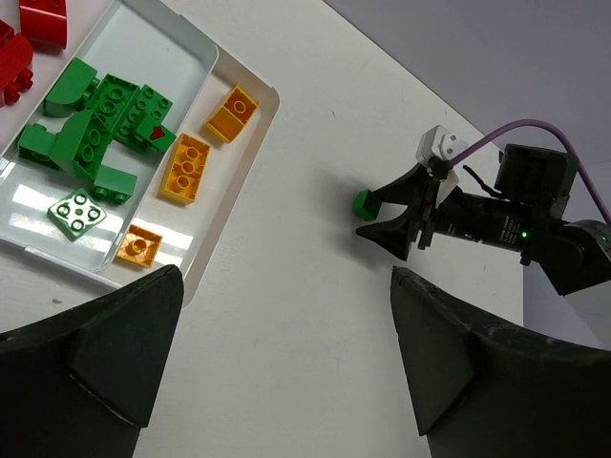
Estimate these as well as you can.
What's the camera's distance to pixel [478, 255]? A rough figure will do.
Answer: approx. 721 mm
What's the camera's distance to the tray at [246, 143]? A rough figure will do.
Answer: approx. 440 mm
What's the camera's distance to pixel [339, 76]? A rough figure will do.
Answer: approx. 553 mm
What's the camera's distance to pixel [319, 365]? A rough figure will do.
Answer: approx. 465 mm
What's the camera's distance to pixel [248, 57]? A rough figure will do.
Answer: approx. 461 mm
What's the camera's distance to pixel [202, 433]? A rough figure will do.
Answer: approx. 371 mm
